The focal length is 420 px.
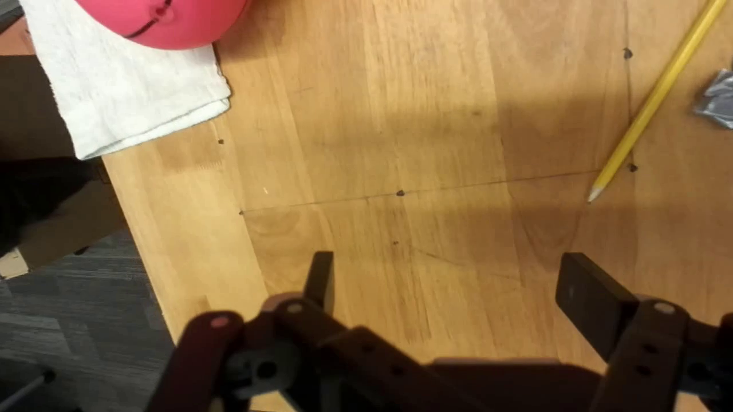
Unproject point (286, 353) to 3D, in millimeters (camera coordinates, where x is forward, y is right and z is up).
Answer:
(113, -22, -39)

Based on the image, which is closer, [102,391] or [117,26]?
[117,26]

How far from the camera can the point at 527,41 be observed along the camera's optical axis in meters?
0.259

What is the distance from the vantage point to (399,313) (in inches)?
14.24

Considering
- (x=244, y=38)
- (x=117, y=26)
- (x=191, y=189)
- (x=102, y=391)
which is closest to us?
(x=117, y=26)

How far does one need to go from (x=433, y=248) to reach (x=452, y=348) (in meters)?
0.093

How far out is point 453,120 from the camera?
0.290m

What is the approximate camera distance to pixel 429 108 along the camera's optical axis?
293 mm

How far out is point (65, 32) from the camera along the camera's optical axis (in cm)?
36.9

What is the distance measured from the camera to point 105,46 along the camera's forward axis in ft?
1.182

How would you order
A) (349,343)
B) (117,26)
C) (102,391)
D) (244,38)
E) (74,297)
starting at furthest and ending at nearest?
1. (102,391)
2. (74,297)
3. (244,38)
4. (117,26)
5. (349,343)

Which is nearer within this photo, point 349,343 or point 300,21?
point 349,343

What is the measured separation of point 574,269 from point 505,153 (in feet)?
0.496

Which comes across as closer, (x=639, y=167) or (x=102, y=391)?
(x=639, y=167)

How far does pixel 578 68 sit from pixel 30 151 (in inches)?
31.59

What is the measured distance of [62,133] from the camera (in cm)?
74.5

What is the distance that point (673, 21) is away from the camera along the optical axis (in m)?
0.232

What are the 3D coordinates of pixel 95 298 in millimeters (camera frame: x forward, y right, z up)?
(2137, -1388, -456)

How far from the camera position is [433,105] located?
29.1 cm

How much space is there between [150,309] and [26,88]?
1.556 metres

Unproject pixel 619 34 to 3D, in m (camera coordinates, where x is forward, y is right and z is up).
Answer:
(0.242, 0.144, 0.100)

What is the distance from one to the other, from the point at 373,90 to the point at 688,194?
212mm

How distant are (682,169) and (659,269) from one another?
0.224 feet
